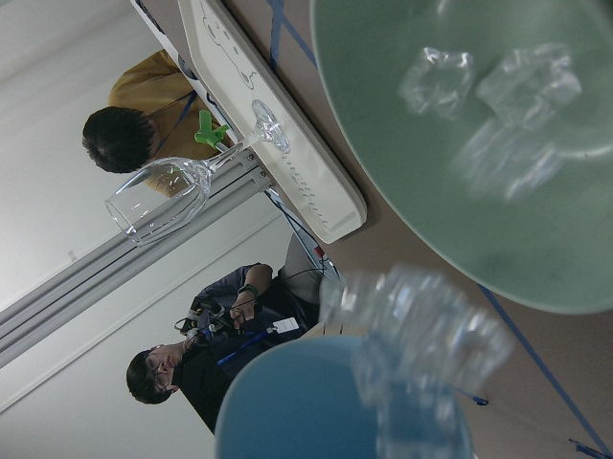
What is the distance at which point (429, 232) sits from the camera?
0.197 metres

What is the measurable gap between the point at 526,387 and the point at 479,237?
9.40 inches

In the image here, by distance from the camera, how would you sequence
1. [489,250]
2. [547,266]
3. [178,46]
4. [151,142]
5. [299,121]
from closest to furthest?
[547,266]
[489,250]
[299,121]
[178,46]
[151,142]

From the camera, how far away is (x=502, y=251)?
17.4 centimetres

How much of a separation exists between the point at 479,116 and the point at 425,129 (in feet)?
0.074

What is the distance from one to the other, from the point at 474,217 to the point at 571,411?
0.719ft

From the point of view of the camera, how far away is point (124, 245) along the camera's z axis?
25.76 inches

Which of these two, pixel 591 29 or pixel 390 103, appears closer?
pixel 591 29

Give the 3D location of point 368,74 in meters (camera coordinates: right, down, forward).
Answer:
(0.025, -0.066, 0.185)

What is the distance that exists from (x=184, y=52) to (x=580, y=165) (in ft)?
2.094

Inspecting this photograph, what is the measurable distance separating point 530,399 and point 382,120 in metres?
0.293

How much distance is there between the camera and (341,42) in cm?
17.2

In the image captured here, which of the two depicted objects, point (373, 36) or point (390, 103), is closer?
point (373, 36)

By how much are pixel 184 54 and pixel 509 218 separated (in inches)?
24.86

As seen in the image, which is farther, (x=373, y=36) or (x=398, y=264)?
(x=398, y=264)

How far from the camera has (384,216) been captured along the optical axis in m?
0.392

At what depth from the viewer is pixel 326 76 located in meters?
0.183

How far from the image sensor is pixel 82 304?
64.3cm

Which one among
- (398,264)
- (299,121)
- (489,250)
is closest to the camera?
(489,250)

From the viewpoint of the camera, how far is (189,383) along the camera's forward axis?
121.6cm

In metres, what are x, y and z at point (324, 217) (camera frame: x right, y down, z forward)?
(0.022, -0.019, 0.564)

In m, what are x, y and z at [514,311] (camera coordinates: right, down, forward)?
(0.138, 0.053, 0.296)

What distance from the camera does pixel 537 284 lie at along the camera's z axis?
0.152m
